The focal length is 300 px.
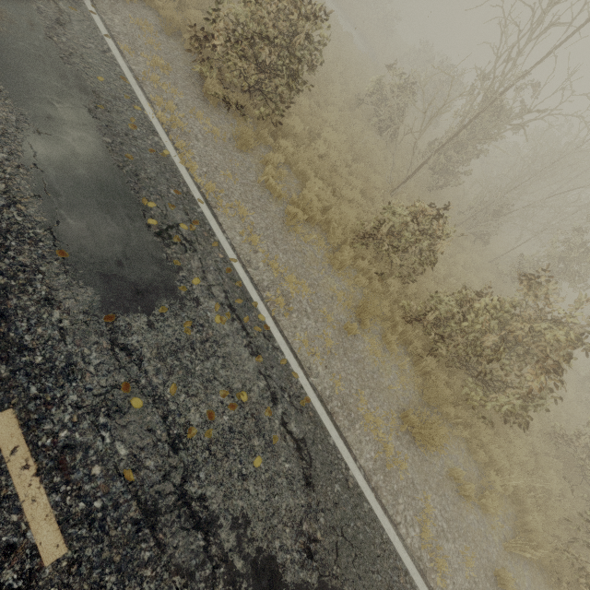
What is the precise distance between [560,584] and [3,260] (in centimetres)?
1246

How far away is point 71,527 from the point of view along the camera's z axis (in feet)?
9.49

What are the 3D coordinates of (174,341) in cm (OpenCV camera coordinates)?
(-176, 68, 432)

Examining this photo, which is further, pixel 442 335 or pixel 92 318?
pixel 442 335

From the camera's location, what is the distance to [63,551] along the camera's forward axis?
279 centimetres

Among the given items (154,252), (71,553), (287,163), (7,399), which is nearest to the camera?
(71,553)

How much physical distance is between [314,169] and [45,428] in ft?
29.1

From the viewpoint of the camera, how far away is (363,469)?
5.30m

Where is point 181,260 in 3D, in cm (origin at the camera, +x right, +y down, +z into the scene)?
(-195, -59, 504)

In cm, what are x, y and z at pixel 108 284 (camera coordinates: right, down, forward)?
(-263, -15, 416)

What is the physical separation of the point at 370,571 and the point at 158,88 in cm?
1047

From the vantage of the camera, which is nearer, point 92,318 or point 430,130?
point 92,318

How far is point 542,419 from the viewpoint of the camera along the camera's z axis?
9.44m

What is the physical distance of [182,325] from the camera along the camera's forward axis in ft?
14.8

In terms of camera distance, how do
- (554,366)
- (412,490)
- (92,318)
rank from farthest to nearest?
(554,366) → (412,490) → (92,318)

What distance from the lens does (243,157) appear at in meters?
7.80

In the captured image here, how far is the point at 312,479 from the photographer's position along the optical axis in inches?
178

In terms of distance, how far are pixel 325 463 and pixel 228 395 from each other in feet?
6.51

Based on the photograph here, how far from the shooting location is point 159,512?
10.9 ft

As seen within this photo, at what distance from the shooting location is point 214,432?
4.03 meters

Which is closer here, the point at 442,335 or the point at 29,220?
the point at 29,220

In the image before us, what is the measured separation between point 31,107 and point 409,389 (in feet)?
29.9

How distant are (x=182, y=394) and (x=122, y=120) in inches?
214
